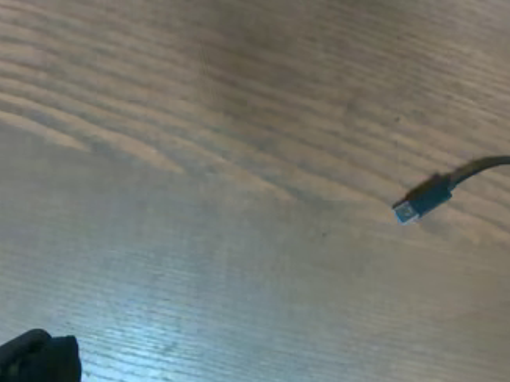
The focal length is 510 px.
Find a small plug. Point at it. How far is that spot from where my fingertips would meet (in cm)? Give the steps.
Where the fingertips would meet: at (296, 362), depth ≈ 9.5 cm
Small plug: at (430, 194), depth ≈ 35.0 cm
Forward = object depth − fingertip depth = 35.0 − 9.5 = 25.5 cm
Right of the fingertips ≈ 9.0 cm
Down from the fingertips ≈ -2.5 cm
Distance = √(forward² + right² + down²) = √(25.5² + 9.0² + (-2.5)²) = 27.2 cm
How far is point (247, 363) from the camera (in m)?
0.324
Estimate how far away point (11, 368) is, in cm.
7.8
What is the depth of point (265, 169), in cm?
33.4
